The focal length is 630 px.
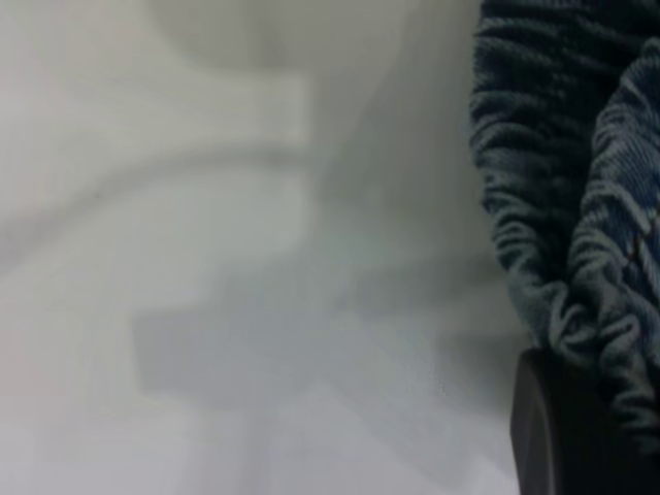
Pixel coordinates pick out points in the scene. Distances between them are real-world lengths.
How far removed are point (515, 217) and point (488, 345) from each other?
36 millimetres

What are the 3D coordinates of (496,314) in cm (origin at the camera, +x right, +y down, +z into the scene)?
(3.7, 1.4, 14.7)

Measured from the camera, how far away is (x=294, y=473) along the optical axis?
15.2 centimetres

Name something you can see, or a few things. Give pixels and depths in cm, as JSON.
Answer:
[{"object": "gathered waistband", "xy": [558, 206], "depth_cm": 12.7}]

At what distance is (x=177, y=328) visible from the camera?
5.69 inches

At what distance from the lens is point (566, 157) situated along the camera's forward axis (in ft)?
0.422

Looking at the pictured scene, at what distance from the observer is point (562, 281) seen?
121 millimetres

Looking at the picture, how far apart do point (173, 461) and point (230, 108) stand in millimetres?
83

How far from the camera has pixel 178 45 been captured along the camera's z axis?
0.440ft

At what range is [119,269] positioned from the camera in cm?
14.2

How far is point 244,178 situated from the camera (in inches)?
5.49

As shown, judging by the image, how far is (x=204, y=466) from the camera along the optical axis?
150 millimetres

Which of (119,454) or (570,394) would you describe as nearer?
(570,394)

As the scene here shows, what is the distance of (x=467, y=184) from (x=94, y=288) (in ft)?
0.285

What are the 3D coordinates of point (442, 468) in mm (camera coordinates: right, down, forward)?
(25, 52, 153)

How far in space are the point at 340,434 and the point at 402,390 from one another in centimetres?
1.8
